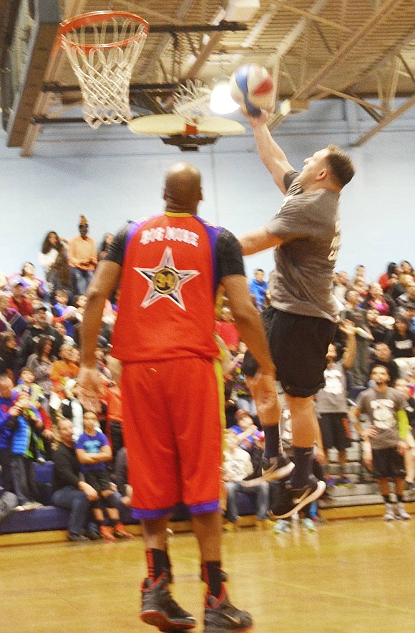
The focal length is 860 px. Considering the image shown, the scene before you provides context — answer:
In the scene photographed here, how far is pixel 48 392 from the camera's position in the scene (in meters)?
12.1

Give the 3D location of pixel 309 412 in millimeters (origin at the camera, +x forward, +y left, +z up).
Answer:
(5410, -640, -601)

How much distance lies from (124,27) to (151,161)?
733 cm

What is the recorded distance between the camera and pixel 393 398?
11.6m

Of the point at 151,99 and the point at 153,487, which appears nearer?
the point at 153,487

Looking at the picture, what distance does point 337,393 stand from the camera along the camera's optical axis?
12062 mm

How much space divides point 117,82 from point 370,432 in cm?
554

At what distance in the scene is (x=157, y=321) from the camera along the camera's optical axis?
4.47 m

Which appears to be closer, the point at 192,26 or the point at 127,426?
the point at 127,426

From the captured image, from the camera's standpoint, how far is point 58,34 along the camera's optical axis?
26.5ft

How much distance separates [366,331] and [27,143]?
7.90 metres

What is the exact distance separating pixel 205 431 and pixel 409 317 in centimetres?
1242

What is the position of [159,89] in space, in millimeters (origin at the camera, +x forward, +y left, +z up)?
(14859, 832, 3895)

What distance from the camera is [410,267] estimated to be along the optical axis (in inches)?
730

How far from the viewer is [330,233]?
16.3ft

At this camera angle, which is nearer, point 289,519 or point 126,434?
point 126,434

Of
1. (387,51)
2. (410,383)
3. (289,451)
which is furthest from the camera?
(387,51)

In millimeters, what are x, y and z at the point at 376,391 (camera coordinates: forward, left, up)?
(11594, -2275, -1010)

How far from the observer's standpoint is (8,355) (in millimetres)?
12625

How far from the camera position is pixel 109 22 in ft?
39.0

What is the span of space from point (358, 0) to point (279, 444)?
12.0 metres

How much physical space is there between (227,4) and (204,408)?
10.2 meters

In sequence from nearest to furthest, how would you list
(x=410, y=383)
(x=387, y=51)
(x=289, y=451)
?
(x=289, y=451) < (x=410, y=383) < (x=387, y=51)
